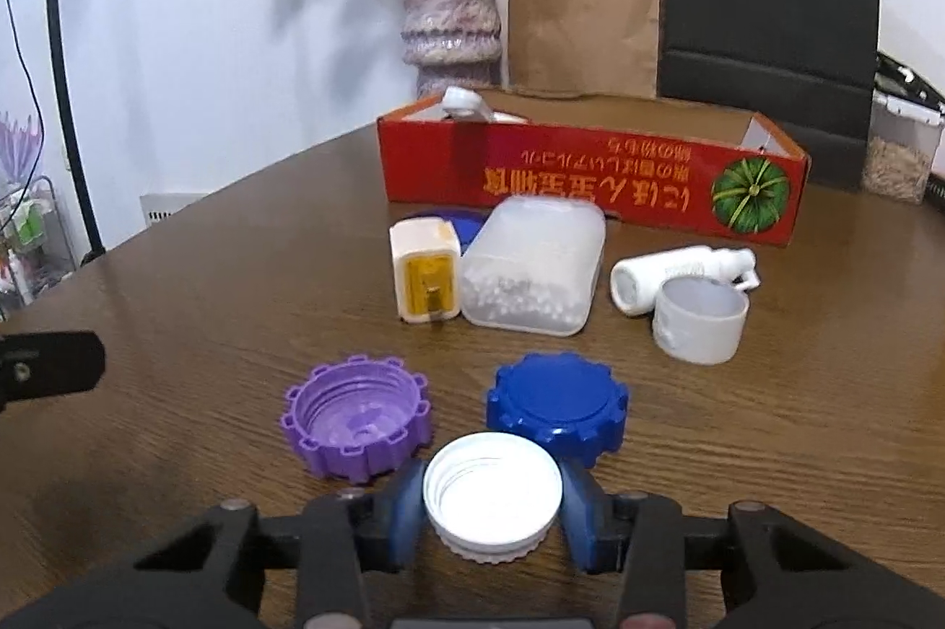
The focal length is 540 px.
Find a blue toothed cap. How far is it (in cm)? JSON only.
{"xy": [562, 401], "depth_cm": 19.6}
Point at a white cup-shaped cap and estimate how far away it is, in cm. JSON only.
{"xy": [698, 322], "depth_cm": 23.4}
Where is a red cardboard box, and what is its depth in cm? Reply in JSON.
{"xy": [658, 163], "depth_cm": 35.8}
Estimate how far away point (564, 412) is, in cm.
19.1
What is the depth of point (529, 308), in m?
0.258
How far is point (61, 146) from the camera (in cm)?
116.1
